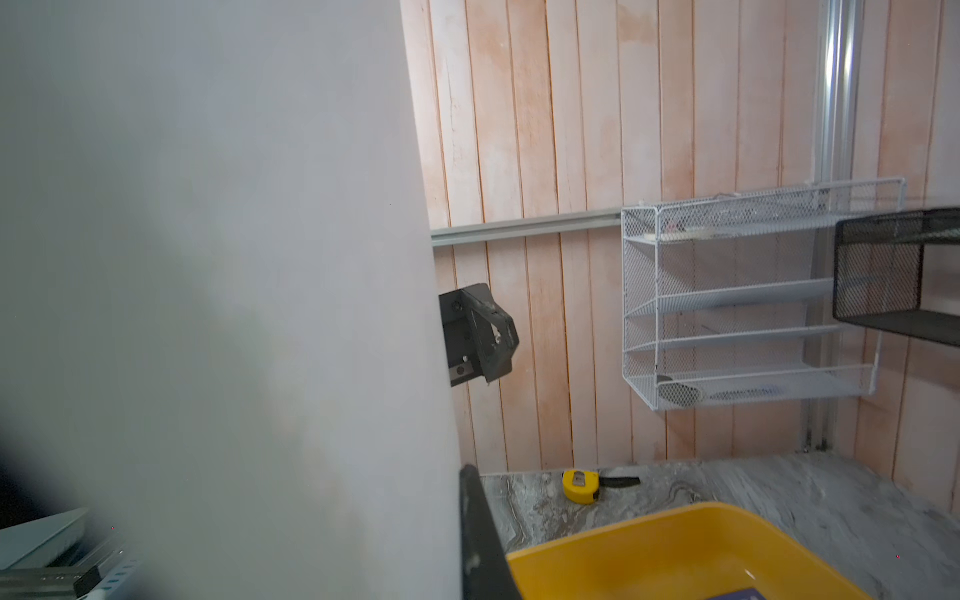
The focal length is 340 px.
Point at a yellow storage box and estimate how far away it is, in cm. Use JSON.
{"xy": [705, 551], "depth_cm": 40.4}
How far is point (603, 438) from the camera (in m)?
0.662
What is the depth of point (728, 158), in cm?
59.4
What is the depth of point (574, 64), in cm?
59.0
